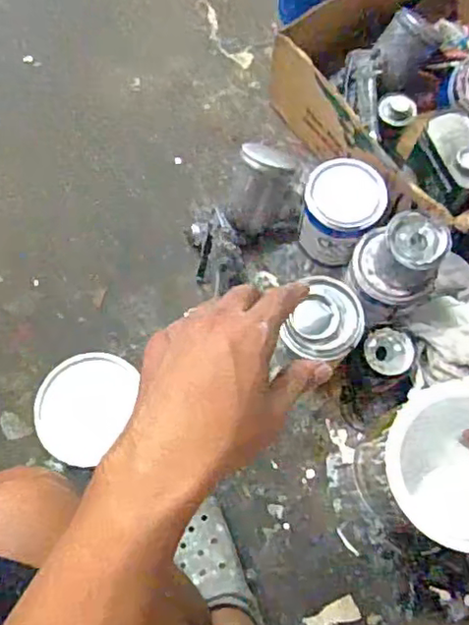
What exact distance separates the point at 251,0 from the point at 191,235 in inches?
18.38

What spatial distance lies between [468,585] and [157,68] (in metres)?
0.899

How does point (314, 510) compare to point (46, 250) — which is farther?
point (46, 250)

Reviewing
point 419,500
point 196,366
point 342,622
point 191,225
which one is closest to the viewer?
point 196,366

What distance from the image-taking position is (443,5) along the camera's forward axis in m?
0.984

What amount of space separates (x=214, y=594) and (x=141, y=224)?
51.2 centimetres

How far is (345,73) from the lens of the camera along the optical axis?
91.3 centimetres

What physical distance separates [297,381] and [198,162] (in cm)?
61.9

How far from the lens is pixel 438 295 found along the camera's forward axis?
83.6cm

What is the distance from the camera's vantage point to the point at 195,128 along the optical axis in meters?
0.982

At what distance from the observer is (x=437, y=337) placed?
0.785 m

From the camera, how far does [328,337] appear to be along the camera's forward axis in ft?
2.456

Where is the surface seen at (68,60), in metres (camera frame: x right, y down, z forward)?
(-0.286, -0.435, 1.041)

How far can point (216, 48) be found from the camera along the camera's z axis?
40.43 inches

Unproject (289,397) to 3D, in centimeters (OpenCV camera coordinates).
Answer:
(3.6, 5.5, 40.8)

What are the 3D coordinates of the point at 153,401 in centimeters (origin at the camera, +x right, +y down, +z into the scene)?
(-4.6, 5.0, 35.5)

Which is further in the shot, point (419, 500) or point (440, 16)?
point (440, 16)

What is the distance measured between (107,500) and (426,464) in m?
0.465

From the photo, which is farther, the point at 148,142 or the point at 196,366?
the point at 148,142

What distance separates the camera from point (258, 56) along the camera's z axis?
40.37 inches

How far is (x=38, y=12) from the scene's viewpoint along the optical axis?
105.8cm

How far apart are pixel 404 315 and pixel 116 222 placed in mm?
439

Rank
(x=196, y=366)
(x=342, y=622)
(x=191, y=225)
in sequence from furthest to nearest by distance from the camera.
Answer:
1. (x=191, y=225)
2. (x=342, y=622)
3. (x=196, y=366)
